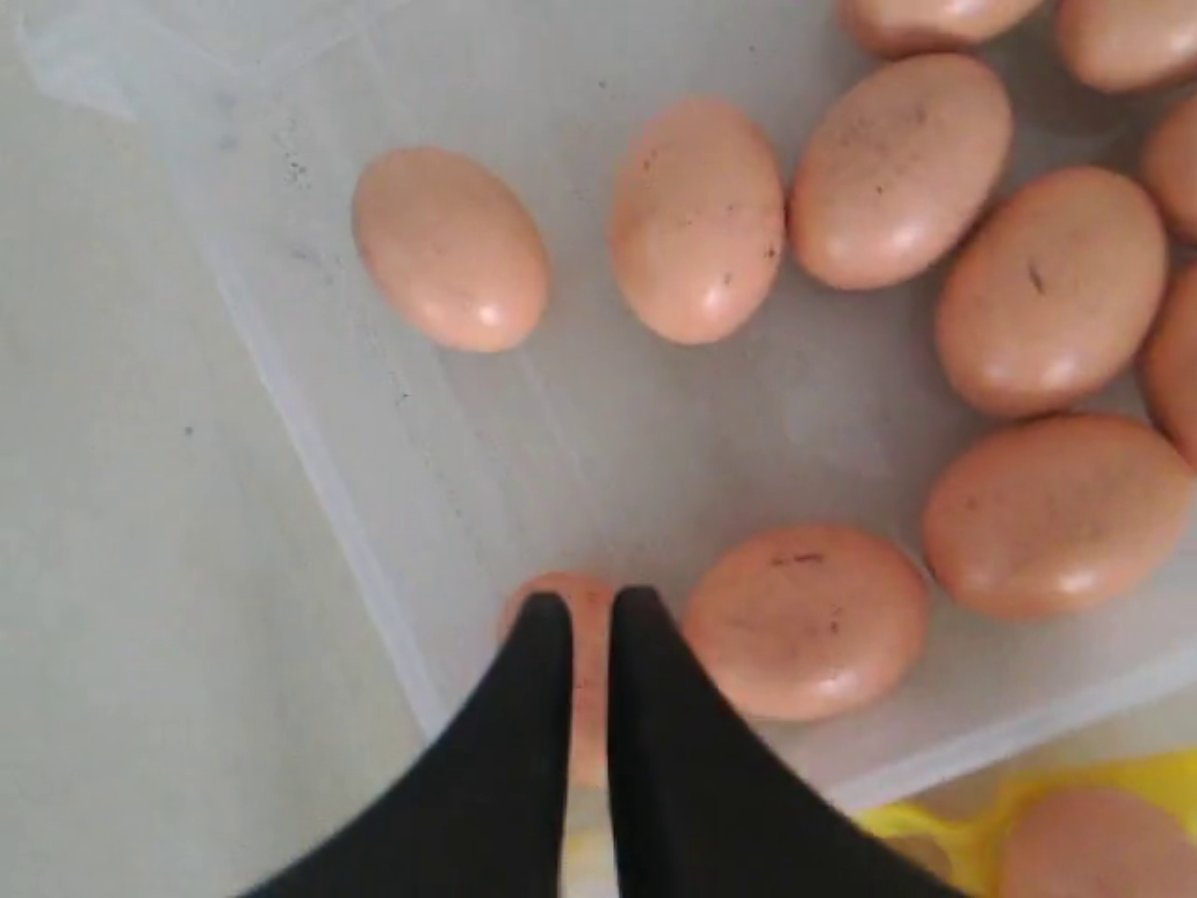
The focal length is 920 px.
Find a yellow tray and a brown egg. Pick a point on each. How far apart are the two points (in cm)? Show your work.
Yellow tray: at (1166, 777), depth ≈ 22.2 cm
Brown egg: at (451, 247), depth ≈ 22.2 cm
Gap in the image plane ≈ 21.3 cm
Depth gap = 22.2 - 22.2 = 0.0 cm
Total distance = sqrt(gap in the image plane^2 + depth gap^2) = sqrt(21.3^2 + 0.0^2) = 21.3 cm
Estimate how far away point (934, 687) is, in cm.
24.0
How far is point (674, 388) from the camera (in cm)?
25.6
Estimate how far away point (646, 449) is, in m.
0.26
